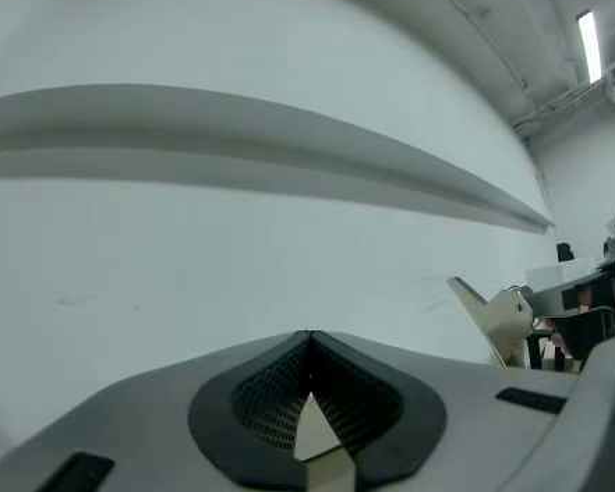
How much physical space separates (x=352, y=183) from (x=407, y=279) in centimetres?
38.8

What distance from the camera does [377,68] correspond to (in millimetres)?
659

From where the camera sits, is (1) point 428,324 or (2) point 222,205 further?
(1) point 428,324

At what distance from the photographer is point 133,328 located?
1.192ft

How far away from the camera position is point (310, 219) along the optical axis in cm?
59.0

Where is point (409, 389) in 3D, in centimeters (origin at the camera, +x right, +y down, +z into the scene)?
(3.3, 4.7, 5.8)

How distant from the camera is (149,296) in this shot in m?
0.393

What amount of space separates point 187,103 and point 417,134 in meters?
0.726

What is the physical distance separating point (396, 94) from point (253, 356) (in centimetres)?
93.4

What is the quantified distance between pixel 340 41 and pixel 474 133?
3.196 feet

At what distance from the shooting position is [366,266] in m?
0.633

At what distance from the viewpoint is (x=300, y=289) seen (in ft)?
1.753

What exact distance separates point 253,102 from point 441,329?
978 millimetres

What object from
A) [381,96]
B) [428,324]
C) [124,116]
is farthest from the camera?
[428,324]

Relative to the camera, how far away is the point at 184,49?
350 mm

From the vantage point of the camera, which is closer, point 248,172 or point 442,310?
point 248,172

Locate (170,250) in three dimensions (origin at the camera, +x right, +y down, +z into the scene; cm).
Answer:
(-30.9, 1.4, 43.0)

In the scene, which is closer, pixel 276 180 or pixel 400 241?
pixel 276 180

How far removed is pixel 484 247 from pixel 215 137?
1417 mm

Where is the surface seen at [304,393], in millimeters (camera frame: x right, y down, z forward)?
(-2, 81, 104)

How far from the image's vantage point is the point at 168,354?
0.382 metres

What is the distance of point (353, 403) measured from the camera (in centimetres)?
7.9

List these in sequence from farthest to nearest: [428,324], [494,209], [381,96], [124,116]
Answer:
1. [494,209]
2. [428,324]
3. [381,96]
4. [124,116]
